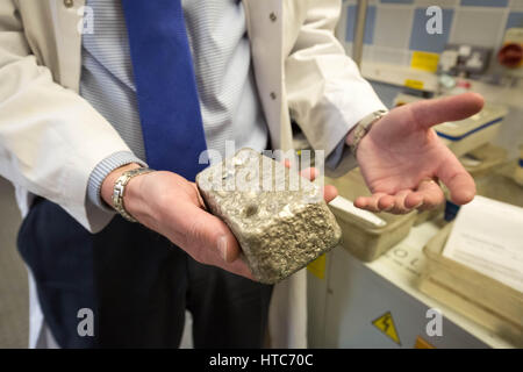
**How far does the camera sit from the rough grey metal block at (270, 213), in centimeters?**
34.2 centimeters from the camera.

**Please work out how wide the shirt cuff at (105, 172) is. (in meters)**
roughly 0.061 meters

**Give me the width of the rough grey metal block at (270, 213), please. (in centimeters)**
Maybe 8.2 centimeters.

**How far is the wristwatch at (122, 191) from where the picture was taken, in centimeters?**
Estimated at 37.7 centimeters.

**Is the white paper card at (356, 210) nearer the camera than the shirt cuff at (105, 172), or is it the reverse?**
The shirt cuff is nearer.

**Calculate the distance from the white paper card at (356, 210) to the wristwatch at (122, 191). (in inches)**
approx 11.2 inches

